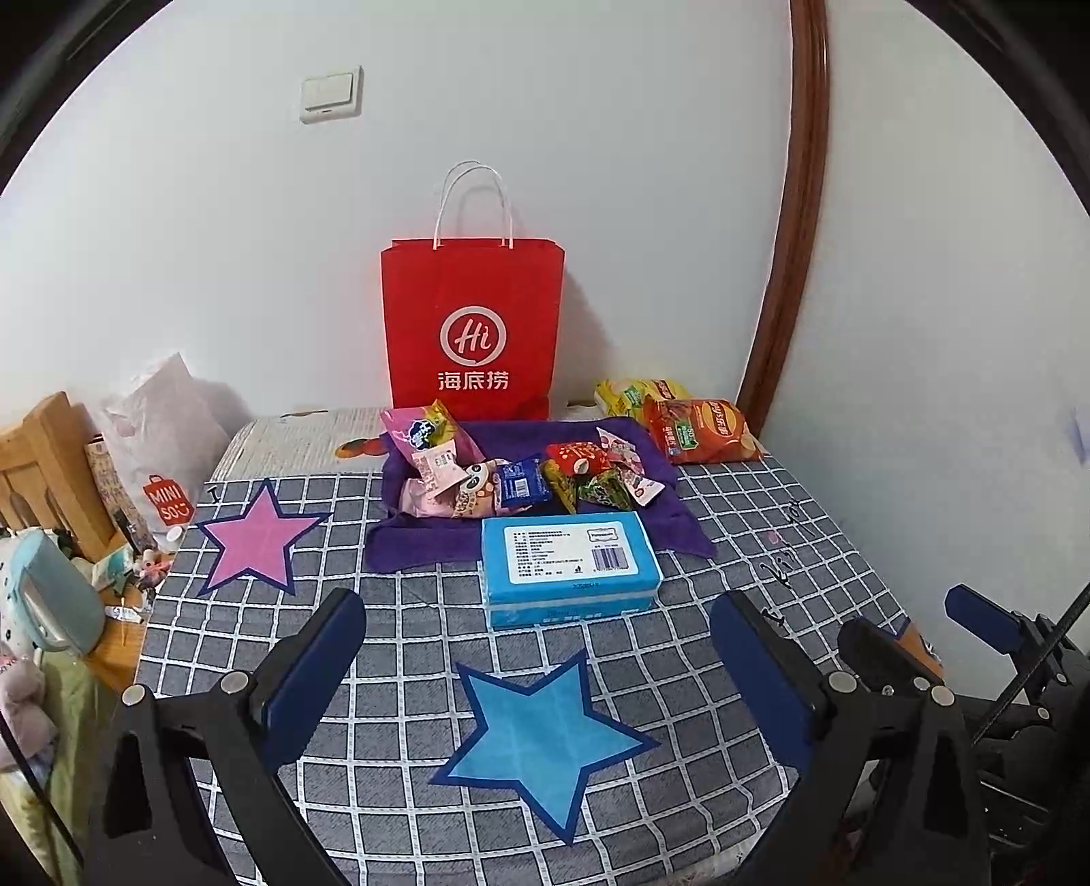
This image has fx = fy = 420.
Along the image's vertical axis, the purple fabric tray at column 399, row 542 is displaced from the red paper bag at column 471, row 309 in this direction: down.
Sliding the red paper bag at column 471, row 309 over to the white barcode label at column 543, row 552 would move it in the image in this vertical direction: down.
The way the blue packet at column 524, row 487 must go, vertically in the frame, to land at the red paper bag at column 471, row 309 is up.
